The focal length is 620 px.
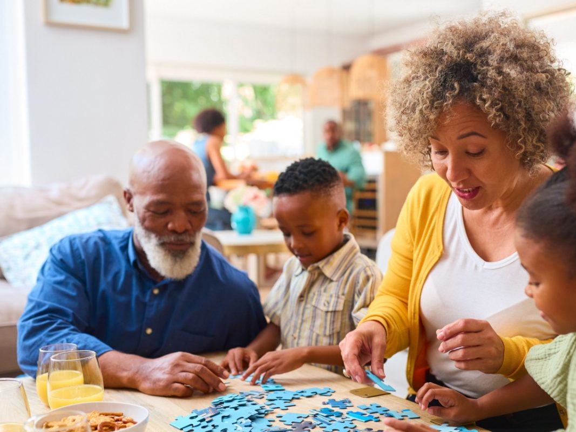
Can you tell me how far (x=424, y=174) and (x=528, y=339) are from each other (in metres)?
0.58

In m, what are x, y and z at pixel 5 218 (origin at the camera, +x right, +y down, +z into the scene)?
(-1.49, 0.01, 3.31)

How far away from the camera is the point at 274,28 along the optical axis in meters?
10.2

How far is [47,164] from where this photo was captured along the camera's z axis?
12.6ft

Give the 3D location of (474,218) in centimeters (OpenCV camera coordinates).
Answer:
(46, 1, 153)

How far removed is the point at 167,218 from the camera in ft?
5.91

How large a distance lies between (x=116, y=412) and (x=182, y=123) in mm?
8913

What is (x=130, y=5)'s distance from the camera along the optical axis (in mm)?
4003

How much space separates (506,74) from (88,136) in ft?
10.4

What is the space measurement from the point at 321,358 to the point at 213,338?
1.28 ft

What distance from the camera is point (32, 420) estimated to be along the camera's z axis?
3.14 ft

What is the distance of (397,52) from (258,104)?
245cm

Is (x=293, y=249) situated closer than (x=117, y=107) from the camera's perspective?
Yes

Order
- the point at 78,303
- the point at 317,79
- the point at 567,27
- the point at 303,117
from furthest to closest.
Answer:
the point at 303,117 > the point at 317,79 > the point at 567,27 > the point at 78,303

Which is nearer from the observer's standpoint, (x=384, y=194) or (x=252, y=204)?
(x=252, y=204)

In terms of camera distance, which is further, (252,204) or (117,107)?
(252,204)

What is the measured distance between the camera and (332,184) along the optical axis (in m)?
1.92

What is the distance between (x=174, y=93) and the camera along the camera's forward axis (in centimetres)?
971

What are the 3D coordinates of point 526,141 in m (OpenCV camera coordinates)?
(0.51, -0.16, 1.33)

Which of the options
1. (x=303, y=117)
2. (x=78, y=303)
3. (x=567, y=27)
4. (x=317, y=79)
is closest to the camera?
(x=78, y=303)

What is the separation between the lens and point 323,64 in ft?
35.3

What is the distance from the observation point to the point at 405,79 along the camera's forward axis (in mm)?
1456

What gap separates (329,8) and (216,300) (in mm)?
8001
